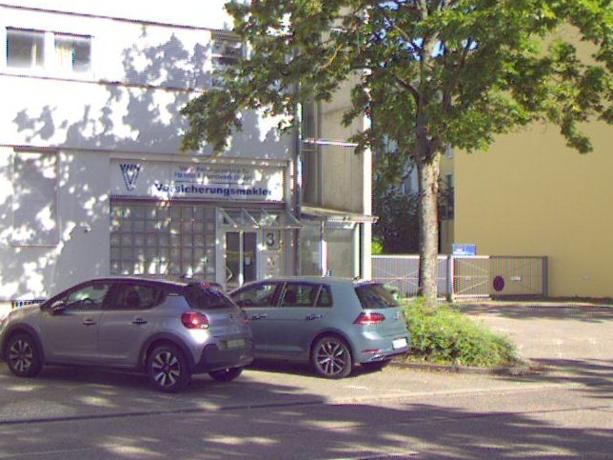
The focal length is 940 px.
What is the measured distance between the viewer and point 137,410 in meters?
10.3

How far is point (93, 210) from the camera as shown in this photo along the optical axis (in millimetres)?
20666

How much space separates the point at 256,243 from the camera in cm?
2315

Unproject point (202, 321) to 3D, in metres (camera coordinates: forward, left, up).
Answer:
(12.39, 1.41, -1.18)

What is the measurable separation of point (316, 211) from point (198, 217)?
9.62 ft

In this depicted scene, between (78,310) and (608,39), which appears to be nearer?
(78,310)

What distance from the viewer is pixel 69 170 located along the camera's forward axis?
2044cm

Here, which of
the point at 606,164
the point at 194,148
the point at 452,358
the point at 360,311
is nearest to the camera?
the point at 360,311

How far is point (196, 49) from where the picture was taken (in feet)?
72.8

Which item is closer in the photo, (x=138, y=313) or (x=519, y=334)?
(x=138, y=313)

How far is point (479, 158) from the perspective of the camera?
4292 centimetres

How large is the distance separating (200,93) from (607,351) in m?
8.82

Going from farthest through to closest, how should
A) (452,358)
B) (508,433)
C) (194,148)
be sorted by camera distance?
(194,148)
(452,358)
(508,433)

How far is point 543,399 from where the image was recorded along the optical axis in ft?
38.5

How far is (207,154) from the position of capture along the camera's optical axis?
2236cm

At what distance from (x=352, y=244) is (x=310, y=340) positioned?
409 inches

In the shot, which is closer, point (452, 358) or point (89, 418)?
point (89, 418)

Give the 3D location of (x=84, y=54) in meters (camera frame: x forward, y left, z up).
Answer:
(20.67, 5.00, 3.78)

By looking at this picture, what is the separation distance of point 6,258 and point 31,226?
35.9 inches

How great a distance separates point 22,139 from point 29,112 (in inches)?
23.2

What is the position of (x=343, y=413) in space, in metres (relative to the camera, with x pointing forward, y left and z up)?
(10.34, -0.38, -1.93)

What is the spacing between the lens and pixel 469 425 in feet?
32.0

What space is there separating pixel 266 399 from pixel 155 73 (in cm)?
1181
